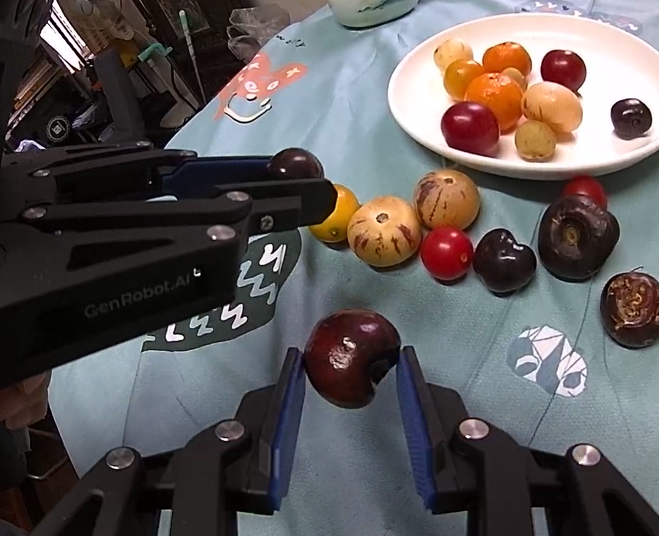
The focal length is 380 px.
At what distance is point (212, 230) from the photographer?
87mm

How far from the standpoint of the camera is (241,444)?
74 mm

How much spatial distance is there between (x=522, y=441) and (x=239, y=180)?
17.5 cm

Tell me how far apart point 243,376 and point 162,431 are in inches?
3.02

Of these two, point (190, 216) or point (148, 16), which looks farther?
point (148, 16)

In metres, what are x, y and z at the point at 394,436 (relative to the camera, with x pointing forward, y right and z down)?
(0.176, 0.032, 0.086)

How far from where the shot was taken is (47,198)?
0.09 meters

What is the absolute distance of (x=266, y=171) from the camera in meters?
0.15

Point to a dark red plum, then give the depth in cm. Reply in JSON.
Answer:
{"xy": [352, 357], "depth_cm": 12.1}

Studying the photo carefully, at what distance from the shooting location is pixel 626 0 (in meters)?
0.29

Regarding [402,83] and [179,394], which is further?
[402,83]

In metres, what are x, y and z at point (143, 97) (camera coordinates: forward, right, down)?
(2.687, -1.599, -1.427)

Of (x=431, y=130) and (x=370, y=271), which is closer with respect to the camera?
(x=370, y=271)

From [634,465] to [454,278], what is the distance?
0.14 meters

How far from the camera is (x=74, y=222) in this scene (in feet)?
0.26

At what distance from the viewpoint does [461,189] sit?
0.21 metres

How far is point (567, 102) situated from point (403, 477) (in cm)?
24.6

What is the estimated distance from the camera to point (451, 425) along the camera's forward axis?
0.08 meters
